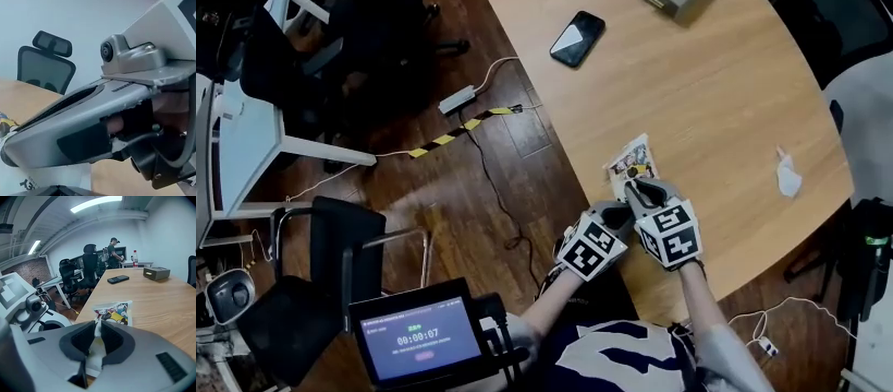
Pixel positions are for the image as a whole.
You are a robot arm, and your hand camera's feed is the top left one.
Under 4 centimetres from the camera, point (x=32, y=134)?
no
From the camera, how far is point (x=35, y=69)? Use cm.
approx. 97.3 centimetres
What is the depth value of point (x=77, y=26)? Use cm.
approx. 147.3 centimetres
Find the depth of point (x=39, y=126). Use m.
approx. 0.087 metres
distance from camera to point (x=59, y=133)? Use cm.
approx. 7.9 centimetres
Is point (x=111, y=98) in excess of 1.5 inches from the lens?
yes
